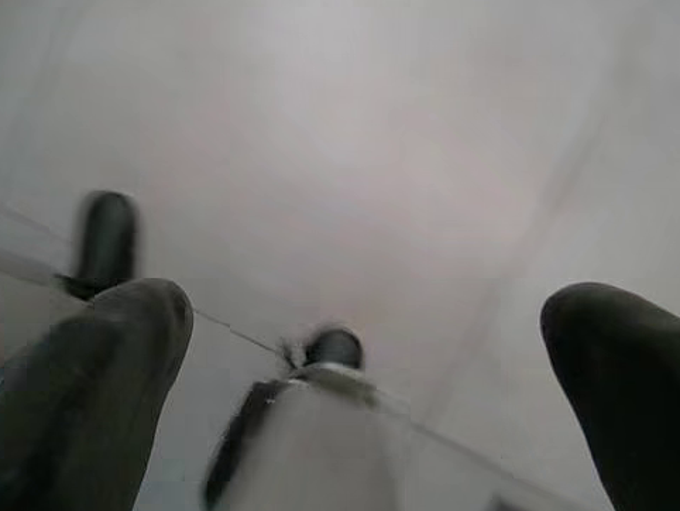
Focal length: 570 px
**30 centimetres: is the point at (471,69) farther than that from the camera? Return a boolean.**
True

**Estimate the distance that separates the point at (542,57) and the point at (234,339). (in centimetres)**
44.0 centimetres

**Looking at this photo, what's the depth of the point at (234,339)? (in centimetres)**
63.0 centimetres

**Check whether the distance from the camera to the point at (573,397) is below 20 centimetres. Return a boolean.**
True

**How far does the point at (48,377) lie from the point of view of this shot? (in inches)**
2.5 inches

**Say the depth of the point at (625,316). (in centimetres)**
8.4 centimetres

